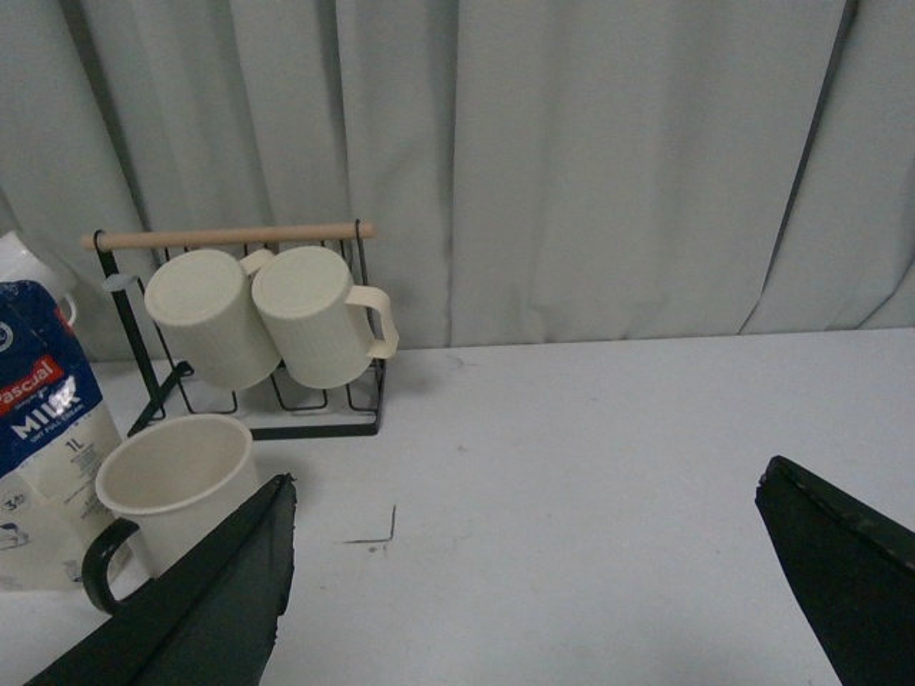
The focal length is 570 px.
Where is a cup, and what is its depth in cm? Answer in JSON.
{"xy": [169, 490], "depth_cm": 40.2}
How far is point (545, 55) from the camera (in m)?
0.460
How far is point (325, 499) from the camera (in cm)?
45.2
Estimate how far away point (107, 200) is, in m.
0.518
